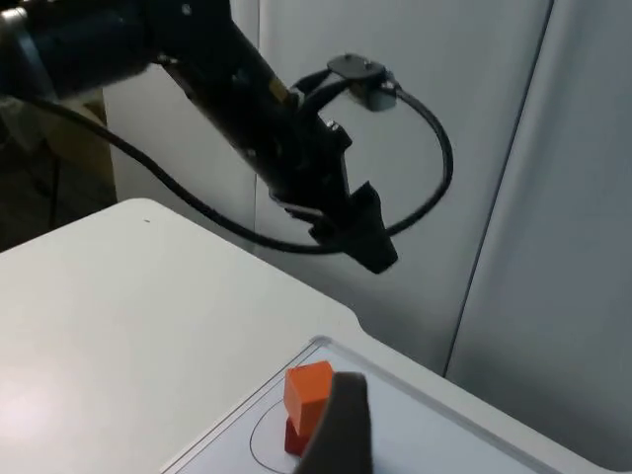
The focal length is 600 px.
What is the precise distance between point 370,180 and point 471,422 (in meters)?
0.342

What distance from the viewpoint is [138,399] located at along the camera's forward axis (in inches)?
28.51

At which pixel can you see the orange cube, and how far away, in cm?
(308, 390), 62.0 cm

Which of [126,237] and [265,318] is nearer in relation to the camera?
[265,318]

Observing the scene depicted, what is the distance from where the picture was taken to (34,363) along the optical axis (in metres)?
0.755

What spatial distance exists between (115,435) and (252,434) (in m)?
0.152

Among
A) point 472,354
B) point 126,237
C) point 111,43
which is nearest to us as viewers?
point 111,43

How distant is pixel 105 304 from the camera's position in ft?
2.819

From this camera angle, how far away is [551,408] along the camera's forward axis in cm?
79.5

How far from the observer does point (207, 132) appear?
1019 mm

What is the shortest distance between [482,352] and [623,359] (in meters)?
0.181

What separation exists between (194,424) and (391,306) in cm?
34.9

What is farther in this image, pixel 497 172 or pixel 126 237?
pixel 126 237

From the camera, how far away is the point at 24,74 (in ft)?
1.047

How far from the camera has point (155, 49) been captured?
1.135 feet

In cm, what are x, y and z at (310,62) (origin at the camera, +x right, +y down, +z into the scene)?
(-0.6, -25.8, 81.3)

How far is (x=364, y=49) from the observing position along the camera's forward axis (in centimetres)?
75.0

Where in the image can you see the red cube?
(293, 436)

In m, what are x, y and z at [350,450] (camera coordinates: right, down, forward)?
(0.005, 0.028, 0.087)
